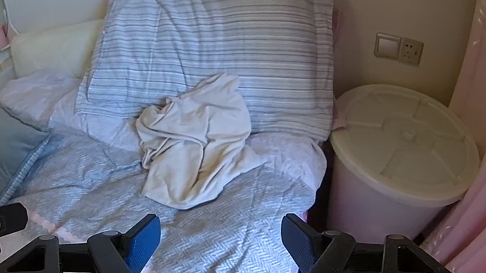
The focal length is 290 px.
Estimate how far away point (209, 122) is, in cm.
70.5
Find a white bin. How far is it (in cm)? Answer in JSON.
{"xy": [407, 158], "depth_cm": 63.6}
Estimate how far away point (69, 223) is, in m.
0.61
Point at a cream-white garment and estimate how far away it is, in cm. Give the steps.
Pixel: (194, 148)
Edge pixels: (142, 158), (250, 128)
Span in pixels = √((250 − 142)² + (158 − 128)²) = 112 px
Physical span ≈ 28.1 cm
Depth = focal length × physical span ÷ span in pixels = 290 × 28.1 ÷ 112 = 72.8 cm
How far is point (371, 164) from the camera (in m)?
0.64
